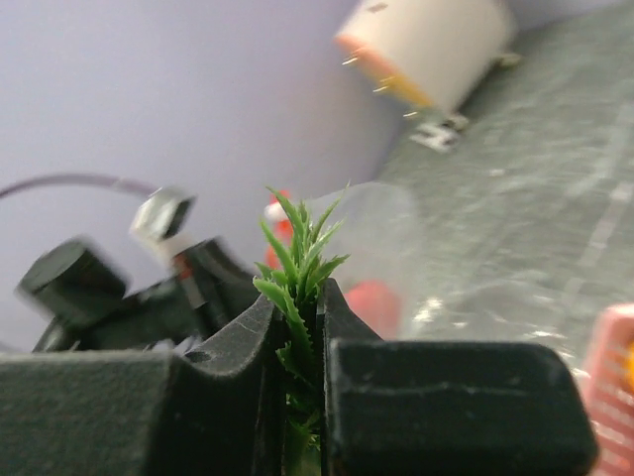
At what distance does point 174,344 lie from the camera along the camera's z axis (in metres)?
0.376

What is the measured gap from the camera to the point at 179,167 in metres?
0.735

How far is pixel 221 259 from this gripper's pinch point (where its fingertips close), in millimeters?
245

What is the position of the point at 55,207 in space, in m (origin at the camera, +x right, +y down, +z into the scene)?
(-0.462, -0.047, 0.663)

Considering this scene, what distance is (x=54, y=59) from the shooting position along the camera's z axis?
0.630 m

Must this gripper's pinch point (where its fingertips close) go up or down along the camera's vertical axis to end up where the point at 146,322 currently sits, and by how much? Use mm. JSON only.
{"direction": "down", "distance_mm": 66}

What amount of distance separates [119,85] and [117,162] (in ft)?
0.433

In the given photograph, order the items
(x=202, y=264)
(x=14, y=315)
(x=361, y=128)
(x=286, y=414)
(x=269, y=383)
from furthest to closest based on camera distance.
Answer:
(x=361, y=128) → (x=14, y=315) → (x=202, y=264) → (x=286, y=414) → (x=269, y=383)

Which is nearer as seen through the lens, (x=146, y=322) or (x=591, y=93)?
(x=146, y=322)

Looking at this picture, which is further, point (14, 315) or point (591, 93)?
point (14, 315)

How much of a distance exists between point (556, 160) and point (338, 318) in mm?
500

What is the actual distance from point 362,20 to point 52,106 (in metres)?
0.524

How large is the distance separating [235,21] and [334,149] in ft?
1.011

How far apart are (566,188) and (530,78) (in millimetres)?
235

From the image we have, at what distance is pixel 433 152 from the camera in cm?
71.9

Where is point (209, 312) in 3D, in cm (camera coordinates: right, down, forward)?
(-10.7, 7.2, 36.3)

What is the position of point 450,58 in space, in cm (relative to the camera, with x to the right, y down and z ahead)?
(18.8, -26.5, 57.9)

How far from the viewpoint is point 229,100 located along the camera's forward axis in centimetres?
74.4

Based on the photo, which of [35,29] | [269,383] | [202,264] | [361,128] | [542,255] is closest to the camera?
[269,383]

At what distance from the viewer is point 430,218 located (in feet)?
2.098

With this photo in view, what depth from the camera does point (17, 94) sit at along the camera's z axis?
2.027ft

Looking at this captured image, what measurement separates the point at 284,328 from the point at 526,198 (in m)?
0.479

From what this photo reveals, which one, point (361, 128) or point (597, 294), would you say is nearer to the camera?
point (597, 294)

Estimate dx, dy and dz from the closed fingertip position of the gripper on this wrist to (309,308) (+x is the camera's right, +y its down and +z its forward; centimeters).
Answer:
(-0.2, 0.7, -2.2)

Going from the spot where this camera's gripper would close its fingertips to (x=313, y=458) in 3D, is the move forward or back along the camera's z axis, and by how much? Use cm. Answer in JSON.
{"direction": "back", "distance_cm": 3.8}

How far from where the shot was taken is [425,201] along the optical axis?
67.1cm

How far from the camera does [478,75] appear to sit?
63.1 centimetres
